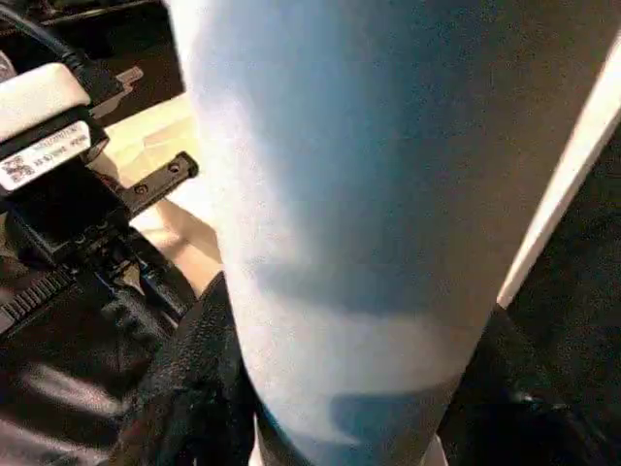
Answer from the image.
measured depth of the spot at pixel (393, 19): 3.3 centimeters
